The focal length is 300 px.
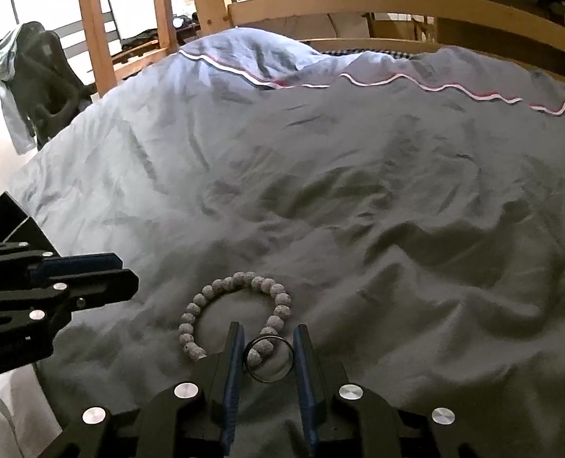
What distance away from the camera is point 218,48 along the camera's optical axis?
0.478 m

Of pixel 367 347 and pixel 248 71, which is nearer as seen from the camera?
pixel 367 347

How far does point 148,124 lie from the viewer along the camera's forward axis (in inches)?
14.33

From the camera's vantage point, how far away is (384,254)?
16.8 centimetres

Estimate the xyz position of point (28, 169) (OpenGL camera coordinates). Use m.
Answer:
(-0.381, 0.104, -0.335)

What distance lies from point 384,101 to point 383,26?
145.8 cm

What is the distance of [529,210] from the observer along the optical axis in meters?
0.162

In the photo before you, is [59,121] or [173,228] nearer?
[173,228]

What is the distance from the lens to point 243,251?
0.661 feet

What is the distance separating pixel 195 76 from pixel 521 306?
1.650ft

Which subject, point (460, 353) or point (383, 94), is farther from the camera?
point (383, 94)

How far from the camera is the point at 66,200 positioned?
316mm

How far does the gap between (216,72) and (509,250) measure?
1.548ft

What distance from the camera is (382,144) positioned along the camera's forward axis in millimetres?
245

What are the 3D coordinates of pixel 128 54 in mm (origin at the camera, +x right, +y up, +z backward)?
(-962, 1155, -1537)

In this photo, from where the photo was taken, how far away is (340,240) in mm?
192

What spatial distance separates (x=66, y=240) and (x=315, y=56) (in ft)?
1.671

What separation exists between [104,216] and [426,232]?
28.7cm

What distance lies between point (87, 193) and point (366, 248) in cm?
33.2

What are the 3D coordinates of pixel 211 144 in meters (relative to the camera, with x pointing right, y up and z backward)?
(-0.077, 0.094, -0.319)

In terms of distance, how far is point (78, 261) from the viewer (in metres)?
0.148

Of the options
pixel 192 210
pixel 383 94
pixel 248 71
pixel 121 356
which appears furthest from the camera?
pixel 248 71

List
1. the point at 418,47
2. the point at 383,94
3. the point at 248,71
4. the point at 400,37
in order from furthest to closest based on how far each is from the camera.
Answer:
the point at 400,37 > the point at 418,47 > the point at 248,71 > the point at 383,94
